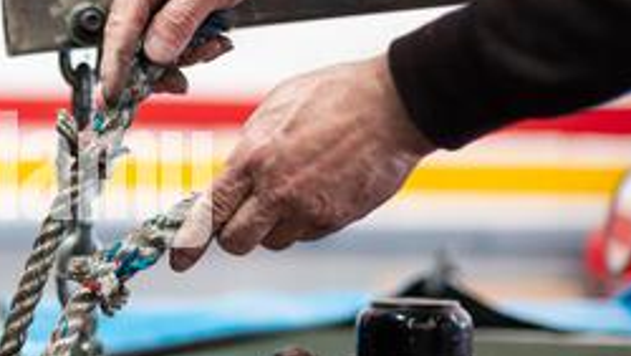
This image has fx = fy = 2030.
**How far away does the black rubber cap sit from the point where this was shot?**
1.48 m

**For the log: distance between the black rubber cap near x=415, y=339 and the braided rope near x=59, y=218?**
0.28 m

